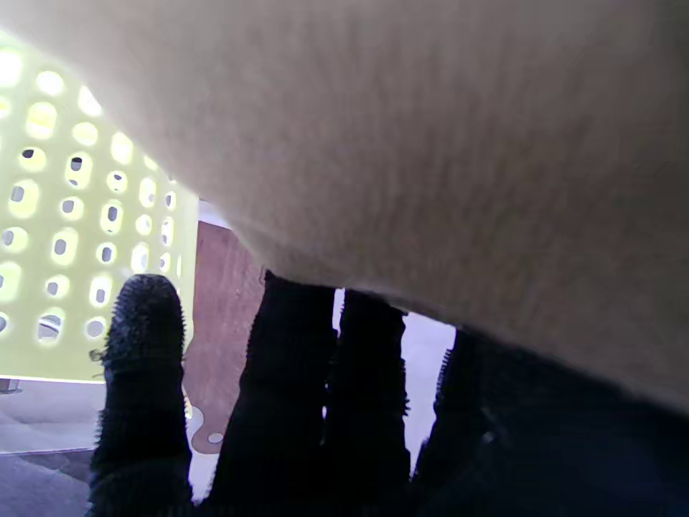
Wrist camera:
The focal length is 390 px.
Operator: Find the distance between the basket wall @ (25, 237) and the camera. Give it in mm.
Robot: 166 millimetres.
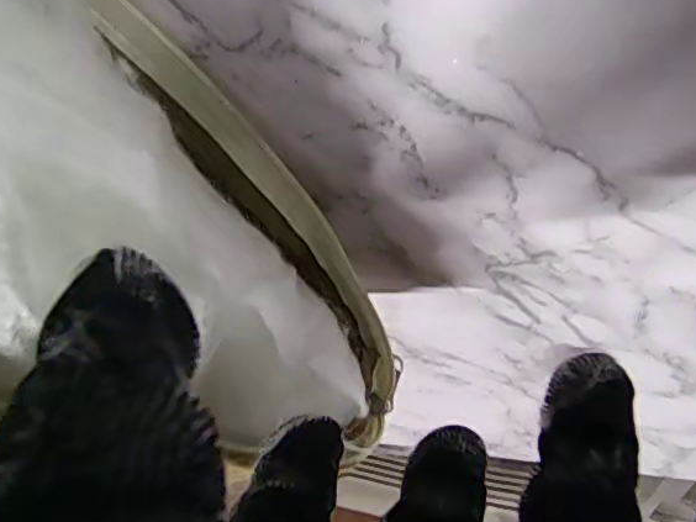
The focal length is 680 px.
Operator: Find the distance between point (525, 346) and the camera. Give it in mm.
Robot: 298 millimetres.
